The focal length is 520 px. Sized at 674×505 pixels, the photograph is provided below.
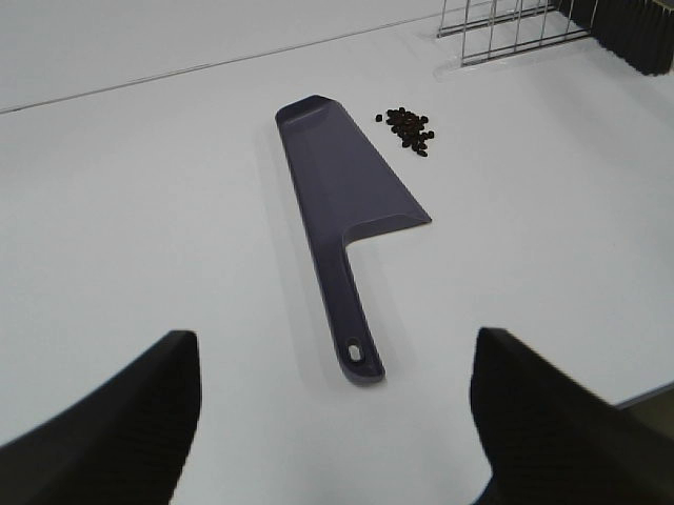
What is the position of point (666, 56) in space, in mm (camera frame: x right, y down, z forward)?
(371, -194, 587)

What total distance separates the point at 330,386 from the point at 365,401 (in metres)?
0.029

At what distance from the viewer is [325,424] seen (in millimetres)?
370

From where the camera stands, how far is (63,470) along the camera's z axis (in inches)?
2.60

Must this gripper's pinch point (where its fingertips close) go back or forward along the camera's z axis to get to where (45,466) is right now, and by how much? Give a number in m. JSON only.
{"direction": "back", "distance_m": 0.054}

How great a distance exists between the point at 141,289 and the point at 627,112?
53.0 centimetres

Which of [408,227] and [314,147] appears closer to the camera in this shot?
[408,227]

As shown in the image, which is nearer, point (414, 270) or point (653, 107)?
point (414, 270)

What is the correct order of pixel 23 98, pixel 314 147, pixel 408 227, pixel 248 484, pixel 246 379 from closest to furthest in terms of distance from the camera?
1. pixel 248 484
2. pixel 246 379
3. pixel 408 227
4. pixel 314 147
5. pixel 23 98

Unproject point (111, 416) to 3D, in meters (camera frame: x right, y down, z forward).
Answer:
(-0.035, 0.029, 0.081)

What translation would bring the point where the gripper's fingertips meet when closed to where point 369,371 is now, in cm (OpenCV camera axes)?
(2.5, 7.4, 26.7)

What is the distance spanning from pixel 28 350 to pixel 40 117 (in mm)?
340

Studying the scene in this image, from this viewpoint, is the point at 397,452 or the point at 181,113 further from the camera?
the point at 181,113

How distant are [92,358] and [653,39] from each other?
656 millimetres

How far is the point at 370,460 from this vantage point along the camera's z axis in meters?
0.352

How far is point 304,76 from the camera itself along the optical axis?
0.662 meters

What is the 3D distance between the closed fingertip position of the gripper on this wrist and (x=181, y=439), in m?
0.036

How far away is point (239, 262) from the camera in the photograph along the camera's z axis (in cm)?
47.2

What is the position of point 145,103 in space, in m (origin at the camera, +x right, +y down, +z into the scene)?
(-0.235, -0.156, 0.649)

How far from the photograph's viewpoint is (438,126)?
1.889ft

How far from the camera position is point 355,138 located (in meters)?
0.567

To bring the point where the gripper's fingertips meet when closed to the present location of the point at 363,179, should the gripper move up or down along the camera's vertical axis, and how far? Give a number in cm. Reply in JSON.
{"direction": "up", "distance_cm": 8.2}

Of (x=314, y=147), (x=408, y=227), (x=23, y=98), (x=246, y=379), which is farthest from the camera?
(x=23, y=98)

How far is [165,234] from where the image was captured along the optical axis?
1.648 ft

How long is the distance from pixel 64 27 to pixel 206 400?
0.669 m

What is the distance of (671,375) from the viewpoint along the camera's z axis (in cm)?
37.5

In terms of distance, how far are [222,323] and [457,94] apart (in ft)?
1.250
